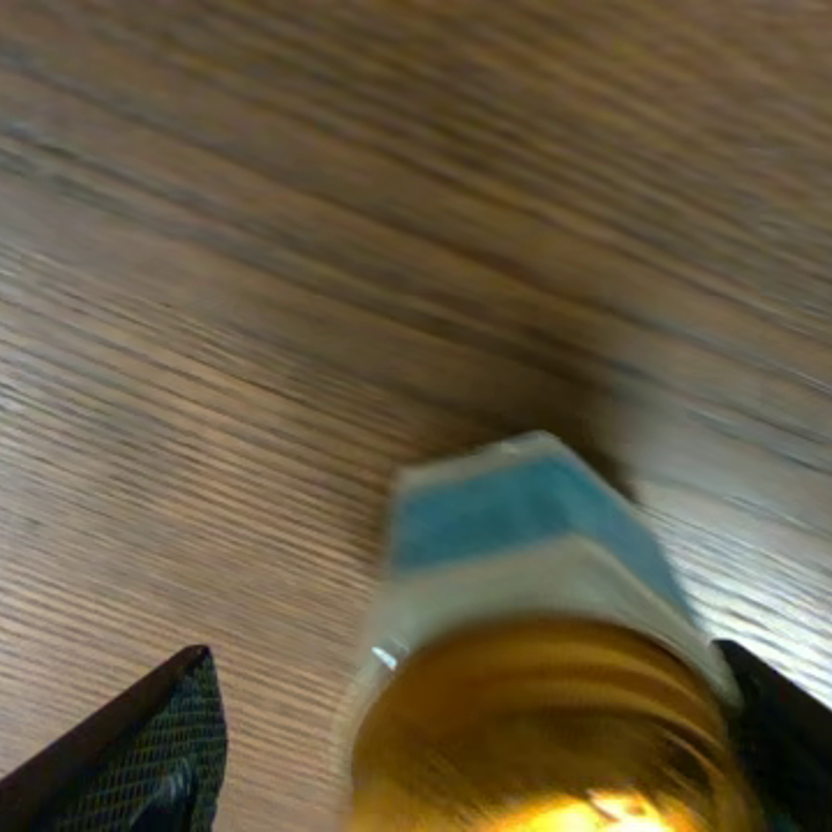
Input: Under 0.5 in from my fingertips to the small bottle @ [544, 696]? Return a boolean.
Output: false
